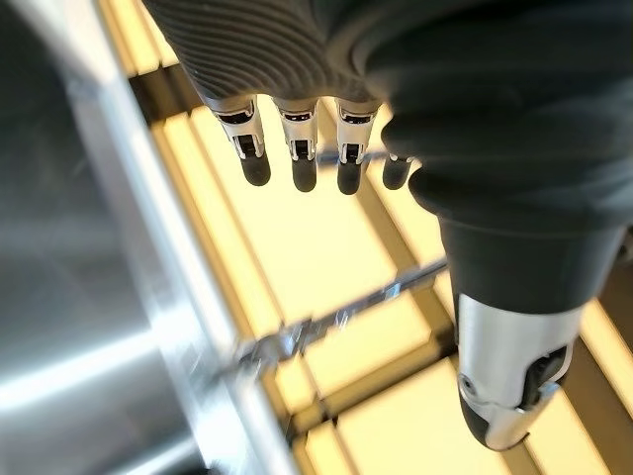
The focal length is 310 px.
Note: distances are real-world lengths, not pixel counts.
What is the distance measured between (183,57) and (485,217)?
9.1 centimetres

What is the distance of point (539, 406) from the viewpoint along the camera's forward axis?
85 millimetres

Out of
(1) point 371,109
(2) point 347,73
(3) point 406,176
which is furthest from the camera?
(3) point 406,176

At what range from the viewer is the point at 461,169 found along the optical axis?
0.061 meters

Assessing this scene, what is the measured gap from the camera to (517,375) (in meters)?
0.077

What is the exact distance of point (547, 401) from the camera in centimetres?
8.6

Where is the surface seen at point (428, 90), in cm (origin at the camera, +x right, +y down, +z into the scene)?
(1.9, -3.0, 5.7)

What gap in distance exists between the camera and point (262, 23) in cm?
7.4

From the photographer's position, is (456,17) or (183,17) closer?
(456,17)

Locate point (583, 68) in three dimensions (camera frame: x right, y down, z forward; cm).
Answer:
(3.8, -2.7, 4.5)

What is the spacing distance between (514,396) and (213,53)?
4.79 inches

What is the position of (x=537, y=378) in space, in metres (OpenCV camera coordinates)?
(0.054, 0.031, 0.077)

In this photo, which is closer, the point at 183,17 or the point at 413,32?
the point at 413,32

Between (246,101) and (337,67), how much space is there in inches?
2.10

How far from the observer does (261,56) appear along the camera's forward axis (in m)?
0.080

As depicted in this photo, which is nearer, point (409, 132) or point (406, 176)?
point (409, 132)

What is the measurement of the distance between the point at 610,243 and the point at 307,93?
0.086 m

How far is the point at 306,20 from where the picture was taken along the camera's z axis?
0.063 metres

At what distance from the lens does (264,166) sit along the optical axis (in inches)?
7.15

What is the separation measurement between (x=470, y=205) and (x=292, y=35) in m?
0.056

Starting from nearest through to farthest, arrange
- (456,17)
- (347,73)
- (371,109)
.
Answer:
(456,17)
(347,73)
(371,109)

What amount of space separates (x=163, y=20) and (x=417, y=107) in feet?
0.222

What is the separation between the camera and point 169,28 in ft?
0.259
